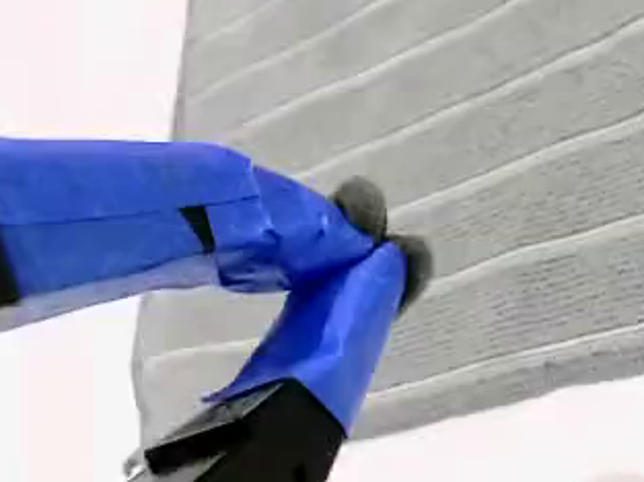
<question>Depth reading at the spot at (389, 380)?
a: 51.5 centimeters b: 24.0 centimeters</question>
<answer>b</answer>
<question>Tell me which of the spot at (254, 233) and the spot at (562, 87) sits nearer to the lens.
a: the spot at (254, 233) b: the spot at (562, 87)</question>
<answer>a</answer>
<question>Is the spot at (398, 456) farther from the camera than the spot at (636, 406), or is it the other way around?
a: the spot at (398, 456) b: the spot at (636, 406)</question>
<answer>a</answer>
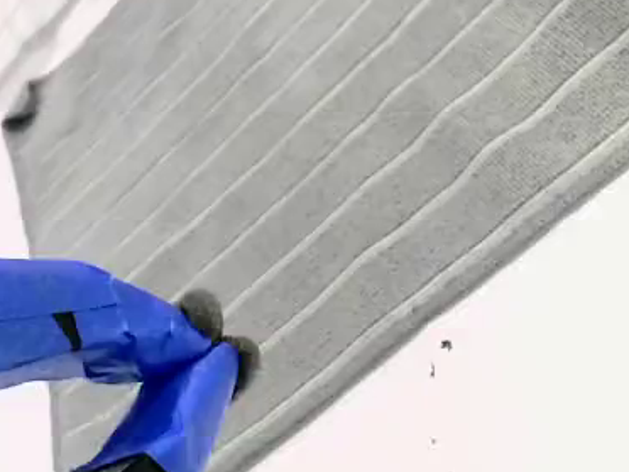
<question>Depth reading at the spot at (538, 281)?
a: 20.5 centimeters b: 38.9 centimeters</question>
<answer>a</answer>
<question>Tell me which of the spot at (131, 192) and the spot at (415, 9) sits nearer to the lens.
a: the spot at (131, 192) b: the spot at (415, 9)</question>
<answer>b</answer>
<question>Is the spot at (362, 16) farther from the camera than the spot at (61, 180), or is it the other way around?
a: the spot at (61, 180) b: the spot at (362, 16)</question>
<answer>a</answer>
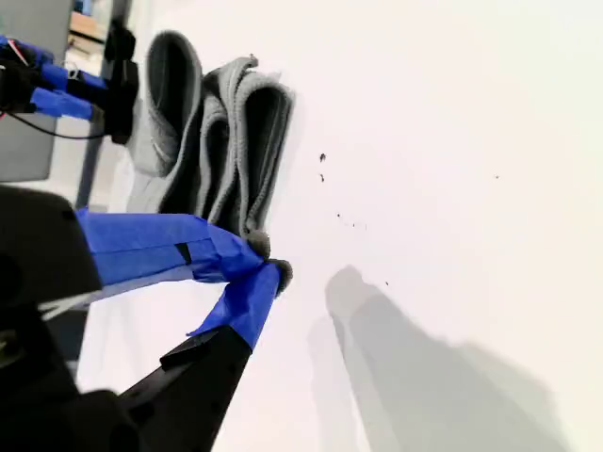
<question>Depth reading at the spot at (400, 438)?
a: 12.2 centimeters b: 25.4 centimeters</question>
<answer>a</answer>
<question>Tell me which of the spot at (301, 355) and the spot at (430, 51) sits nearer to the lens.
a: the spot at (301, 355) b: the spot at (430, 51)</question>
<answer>b</answer>
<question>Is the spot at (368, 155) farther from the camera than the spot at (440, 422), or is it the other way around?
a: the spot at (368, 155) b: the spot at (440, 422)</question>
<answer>a</answer>
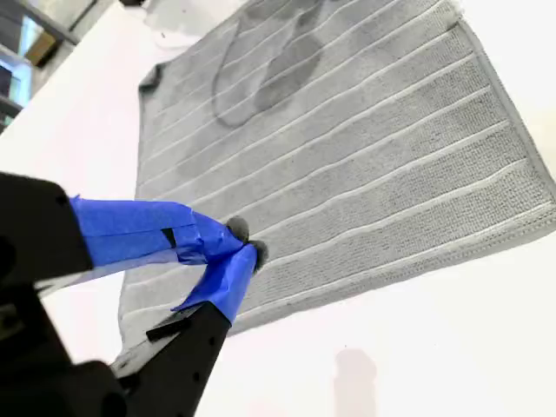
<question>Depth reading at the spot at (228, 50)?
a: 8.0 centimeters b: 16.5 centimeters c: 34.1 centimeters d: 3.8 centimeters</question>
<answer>c</answer>
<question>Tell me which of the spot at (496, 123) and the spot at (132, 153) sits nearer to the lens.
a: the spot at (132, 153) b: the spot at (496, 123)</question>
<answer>b</answer>
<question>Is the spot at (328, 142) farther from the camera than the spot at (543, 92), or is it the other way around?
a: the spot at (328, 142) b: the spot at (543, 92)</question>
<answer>a</answer>
